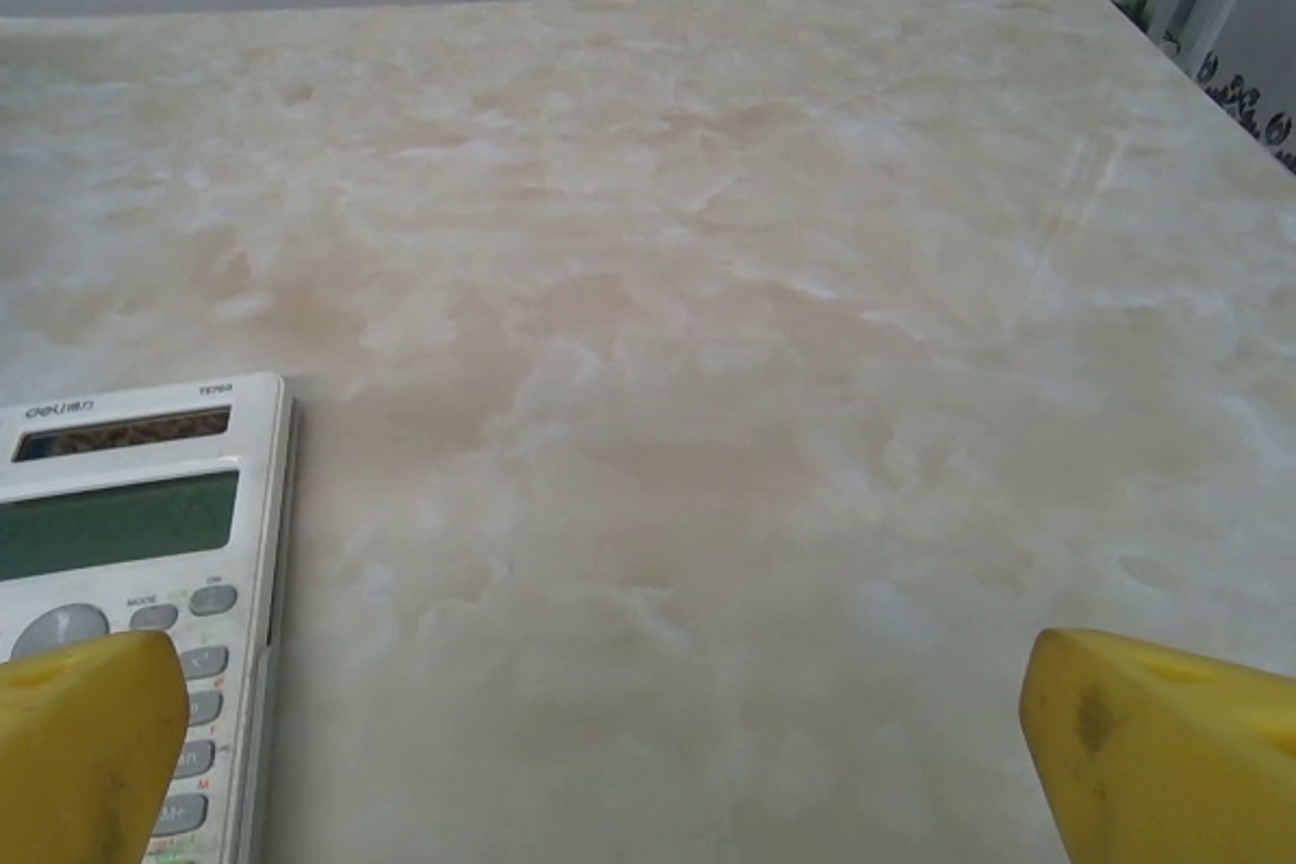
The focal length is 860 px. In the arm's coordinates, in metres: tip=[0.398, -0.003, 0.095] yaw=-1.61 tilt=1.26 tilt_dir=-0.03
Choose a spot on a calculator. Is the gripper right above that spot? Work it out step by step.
Calculator: pixel (103, 561)
Where the gripper would land: below the image
Gap right in the image ≈ -0.111 m
Gap up in the image ≈ 0.060 m
Image right, in the arm's axes = (cos(yaw), sin(yaw)) = (cos(-1.61), sin(-1.61)) = (-0.039, -0.999)
Image up, in the arm's axes = (-sin(yaw), cos(yaw)) = (0.999, -0.039)
Move = gap right · image right + gap up · image up = -0.111 · (-0.039, -0.999) + 0.060 · (0.999, -0.039) = (0.064, 0.109) m
New position = tip + move = (0.398, -0.003) + (0.064, 0.109) = (0.462, 0.106) m
Length of the move = √(0.064² + 0.109²) = 0.126 m
Lined up (within 0.02 m)? 0.126 ≥ 0.02, so no
